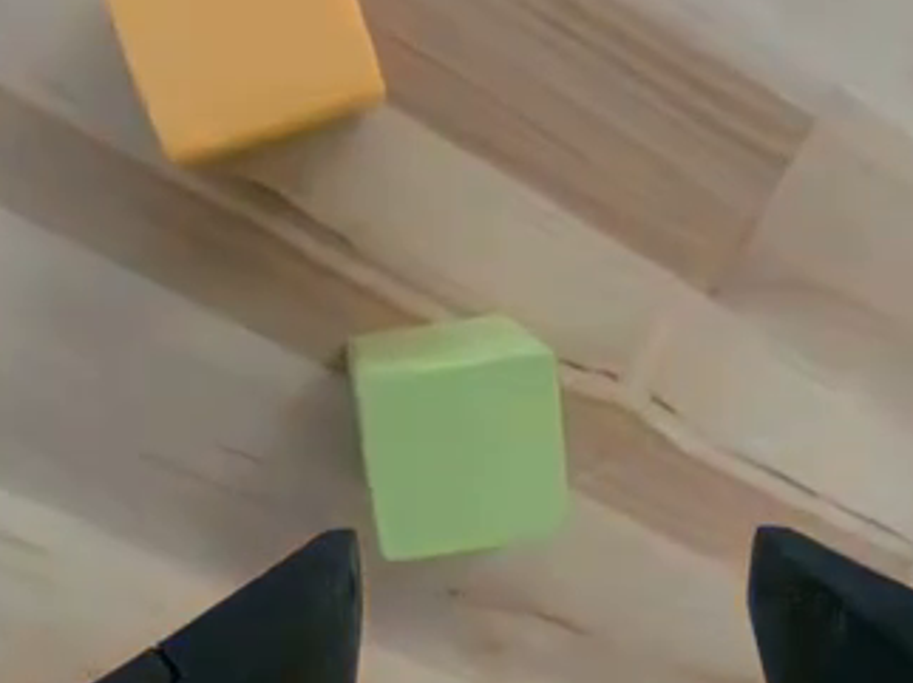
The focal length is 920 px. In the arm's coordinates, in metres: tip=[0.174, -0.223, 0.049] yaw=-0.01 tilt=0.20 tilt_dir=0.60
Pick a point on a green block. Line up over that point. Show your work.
Green block: pixel (457, 403)
Spot straight below the gripper: (515, 480)
Offset right in the picture ~ -0.008 m
Offset up in the picture ~ 0.012 m
Picture right, in the arm's axes = (cos(yaw), sin(yaw)) = (cos(-0.01), sin(-0.01)) = (1.000, -0.010)
Picture up, in the arm's axes = (-sin(yaw), cos(yaw)) = (0.010, 1.000)
Move = offset right * picture right + offset up * picture up = -0.008 * (1.000, -0.010) + 0.012 * (0.010, 1.000) = (-0.008, 0.012) m
Goal = tip + move = (0.174, -0.223) + (-0.008, 0.012) = (0.166, -0.211) m
Length of the move = sqrt((-0.008)**2 + 0.012**2) = 0.014 m
Already lined up (within 0.02 m)? 0.014 < 0.02, so yes
